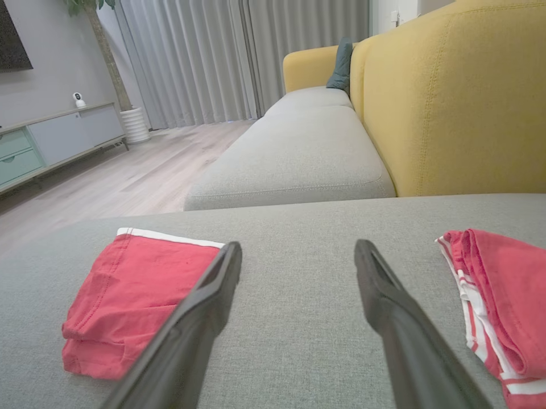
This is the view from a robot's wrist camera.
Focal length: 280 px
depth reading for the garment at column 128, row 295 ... 28 centimeters
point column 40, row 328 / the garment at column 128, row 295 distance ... 15 centimeters
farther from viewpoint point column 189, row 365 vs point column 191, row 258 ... point column 191, row 258
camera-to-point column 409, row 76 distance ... 59 centimeters
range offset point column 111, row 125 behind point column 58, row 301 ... 259 centimeters
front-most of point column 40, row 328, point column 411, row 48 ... point column 40, row 328
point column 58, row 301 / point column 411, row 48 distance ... 77 centimeters
